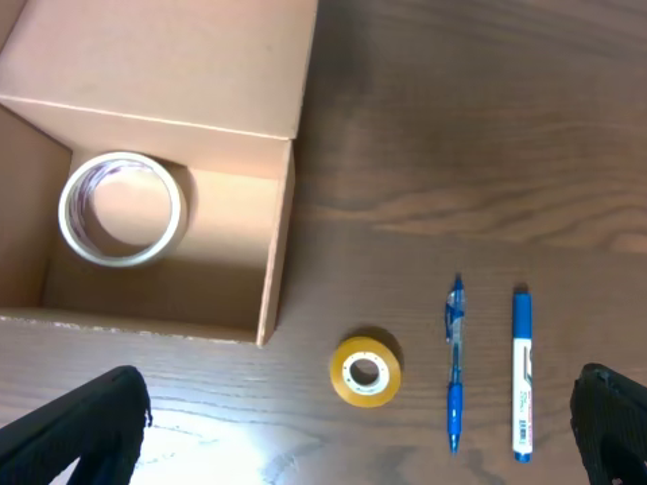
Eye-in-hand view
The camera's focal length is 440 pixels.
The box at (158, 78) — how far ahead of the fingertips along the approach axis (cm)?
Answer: about 23.2 centimeters
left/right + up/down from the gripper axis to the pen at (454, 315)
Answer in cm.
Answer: right by 8.3 centimeters and down by 14.3 centimeters
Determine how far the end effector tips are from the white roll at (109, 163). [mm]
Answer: about 337 millimeters
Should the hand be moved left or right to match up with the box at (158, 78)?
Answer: left
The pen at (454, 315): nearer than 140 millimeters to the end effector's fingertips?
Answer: no
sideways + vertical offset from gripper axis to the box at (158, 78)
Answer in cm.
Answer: left by 13.2 centimeters and up by 4.9 centimeters
